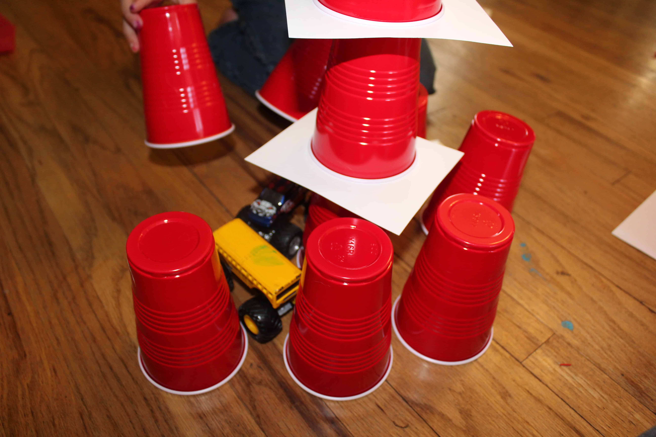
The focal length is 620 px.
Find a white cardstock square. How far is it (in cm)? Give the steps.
Pixel: (353, 191)
Edges: (245, 158), (432, 191)
Size in pixels = √((432 − 245)² + (191 − 158)²) = 190 px
Real size ≈ 16.5 cm
Depth = focal length × real size ÷ size in pixels = 620 × 16.5 ÷ 190 = 53.8 cm
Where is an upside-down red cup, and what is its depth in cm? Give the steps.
Pixel: (346, 329)
Edges: (332, 398), (353, 219)
Size in pixels = √((353 − 332)² + (398 − 219)²) = 180 px
Real size ≈ 13.8 cm
Depth = focal length × real size ÷ size in pixels = 620 × 13.8 ÷ 180 = 47.5 cm
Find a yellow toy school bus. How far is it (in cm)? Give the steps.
Pixel: (259, 277)
Edges: (235, 219), (280, 331)
Size in pixels = √((280 − 235)² + (331 − 219)²) = 121 px
Real size ≈ 10.6 cm
Depth = focal length × real size ÷ size in pixels = 620 × 10.6 ÷ 121 = 54.3 cm
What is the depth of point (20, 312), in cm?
55.4
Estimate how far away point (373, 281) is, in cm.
44.5
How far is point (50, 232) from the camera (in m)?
0.625
